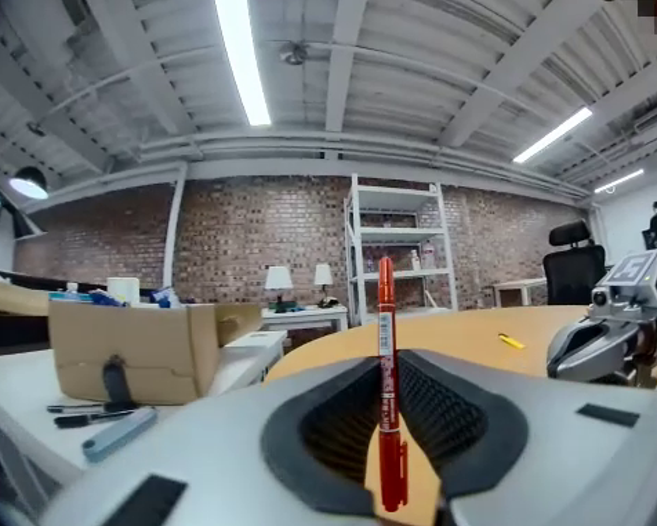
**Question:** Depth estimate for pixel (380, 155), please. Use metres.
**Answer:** 2.387

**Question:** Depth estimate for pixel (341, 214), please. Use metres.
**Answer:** 2.532

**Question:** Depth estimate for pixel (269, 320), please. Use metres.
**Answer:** 1.585

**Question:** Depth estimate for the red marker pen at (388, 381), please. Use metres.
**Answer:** 0.096

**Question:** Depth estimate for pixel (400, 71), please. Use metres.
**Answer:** 1.479

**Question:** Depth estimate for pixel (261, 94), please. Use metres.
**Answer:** 1.355

